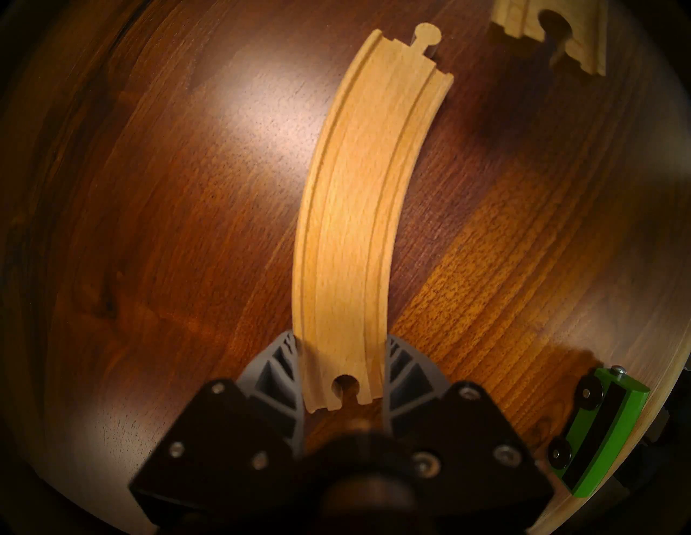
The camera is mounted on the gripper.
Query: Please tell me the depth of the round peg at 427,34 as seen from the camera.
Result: About 9.4 centimeters from the camera.
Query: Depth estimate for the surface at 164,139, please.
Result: I'd say 11.0 centimeters.
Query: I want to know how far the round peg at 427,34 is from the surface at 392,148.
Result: Roughly 5.4 centimeters in a straight line.
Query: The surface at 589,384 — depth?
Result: It's about 11.7 centimeters away.
